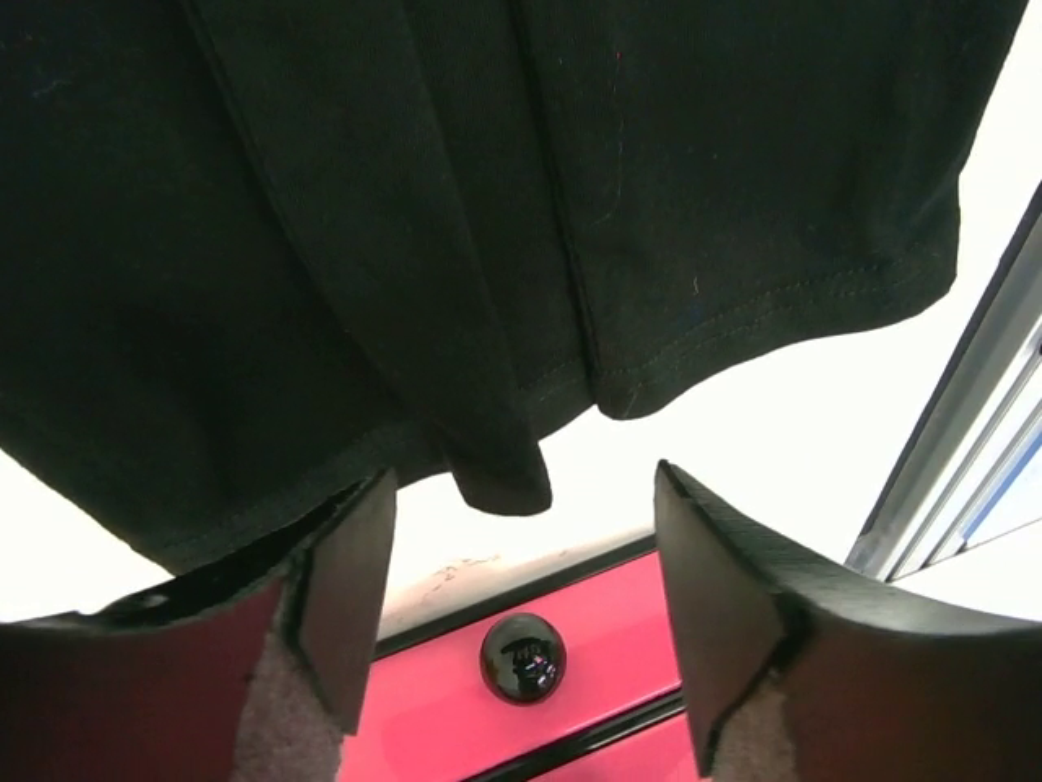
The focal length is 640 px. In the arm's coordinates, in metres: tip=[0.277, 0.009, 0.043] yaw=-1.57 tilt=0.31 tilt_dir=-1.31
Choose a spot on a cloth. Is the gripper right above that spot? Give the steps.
Cloth: pixel (328, 243)
Where the gripper would land: (517, 457)
Offset right in the image ≈ -0.031 m
Offset up in the image ≈ 0.054 m
Image right, in the arm's axes = (cos(yaw), sin(yaw)) = (cos(-1.57), sin(-1.57)) = (0.001, -1.000)
Image up, in the arm's axes = (-sin(yaw), cos(yaw)) = (1.000, 0.001)
Move = offset right * image right + offset up * image up = -0.031 * (0.001, -1.000) + 0.054 * (1.000, 0.001) = (0.054, 0.031) m
Goal = tip + move = (0.277, 0.009) + (0.054, 0.031) = (0.331, 0.040) m
Distance to move = sqrt(0.054^2 + 0.031^2) = 0.062 m
Lined up (within 0.02 m)? 0.062 >= 0.02, so no
